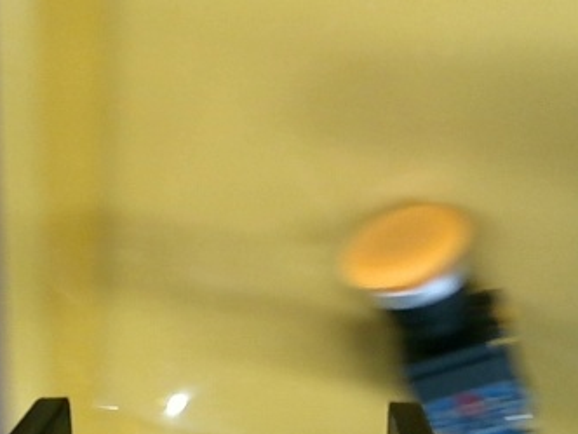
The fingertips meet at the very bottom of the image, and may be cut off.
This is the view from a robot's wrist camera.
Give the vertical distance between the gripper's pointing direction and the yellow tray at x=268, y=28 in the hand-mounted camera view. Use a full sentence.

In the gripper's frame, the yellow tray at x=268, y=28 sits relative to its pointing line, up or down, at 10.2 centimeters up.

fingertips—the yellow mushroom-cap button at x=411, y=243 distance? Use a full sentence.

The distance from the fingertips to the yellow mushroom-cap button at x=411, y=243 is 7.6 centimeters.

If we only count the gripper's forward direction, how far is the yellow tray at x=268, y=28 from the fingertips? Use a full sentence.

In the gripper's forward direction, the gap from the tips to the yellow tray at x=268, y=28 measures 5.8 centimeters.

